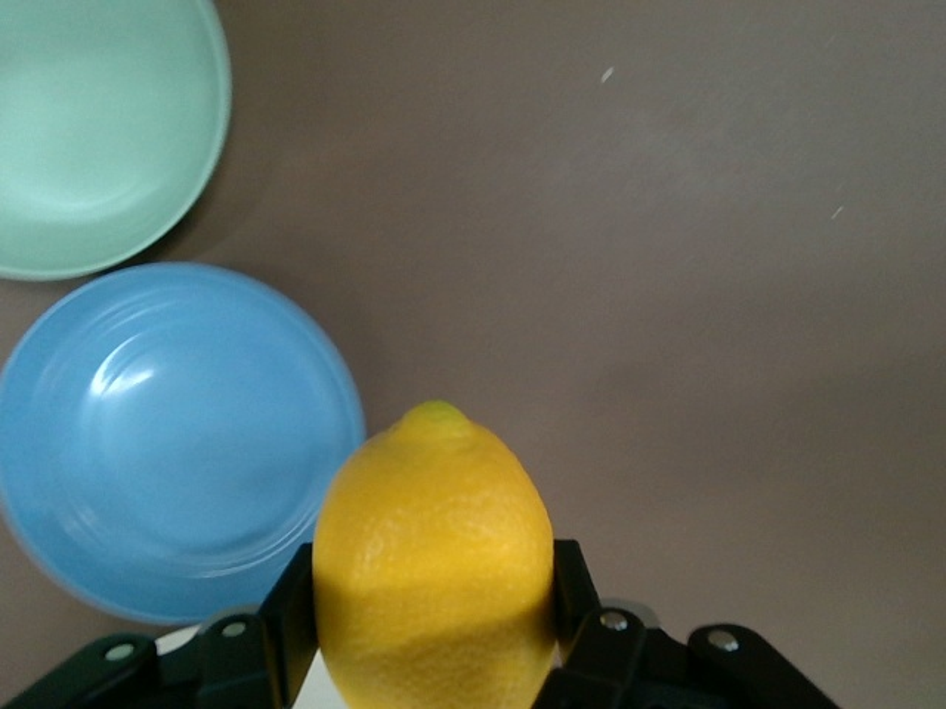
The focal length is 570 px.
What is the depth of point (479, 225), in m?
0.324
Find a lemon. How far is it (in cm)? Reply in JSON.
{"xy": [432, 550], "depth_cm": 12.7}
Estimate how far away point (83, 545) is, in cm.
31.4
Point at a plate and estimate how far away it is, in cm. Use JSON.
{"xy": [182, 420], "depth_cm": 31.6}
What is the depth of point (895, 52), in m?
0.324
